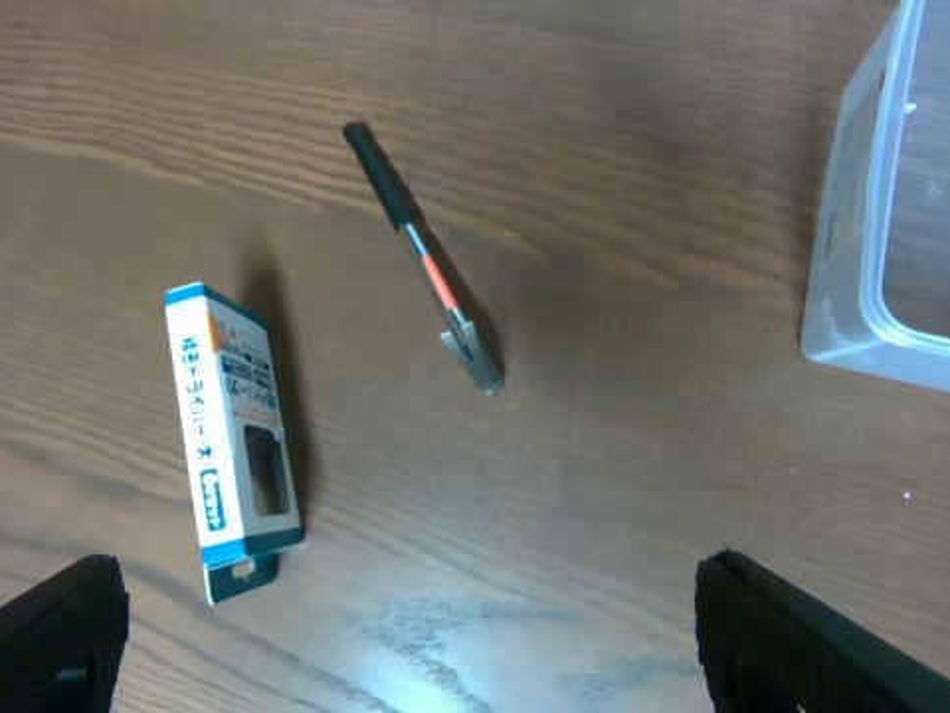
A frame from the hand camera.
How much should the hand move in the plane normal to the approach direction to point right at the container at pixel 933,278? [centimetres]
right 26.4 centimetres / down 3.7 centimetres
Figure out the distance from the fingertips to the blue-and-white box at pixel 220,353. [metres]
0.238 metres
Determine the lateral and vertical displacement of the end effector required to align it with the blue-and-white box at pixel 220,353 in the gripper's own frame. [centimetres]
left 10.0 centimetres / down 6.2 centimetres
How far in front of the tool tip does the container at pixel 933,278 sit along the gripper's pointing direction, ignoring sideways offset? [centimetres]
24.7 centimetres
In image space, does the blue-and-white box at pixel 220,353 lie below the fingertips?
no
